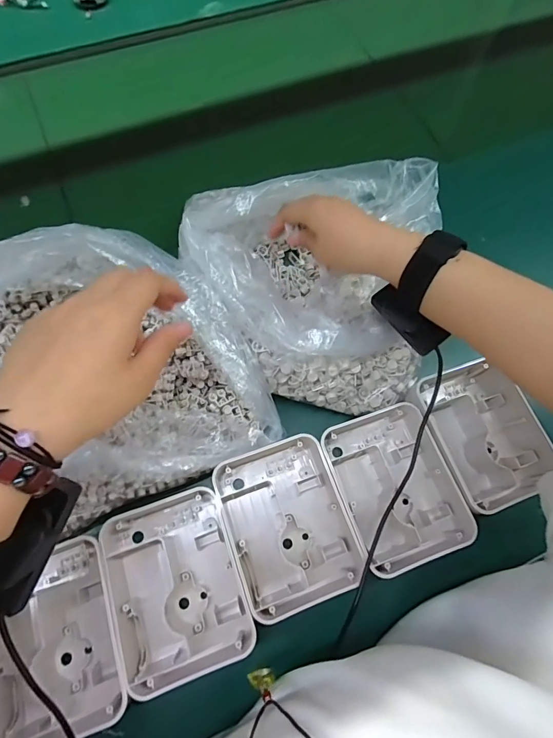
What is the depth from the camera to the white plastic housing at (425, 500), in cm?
34.8
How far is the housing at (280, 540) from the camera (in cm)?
33.3
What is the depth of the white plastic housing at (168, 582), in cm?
31.8
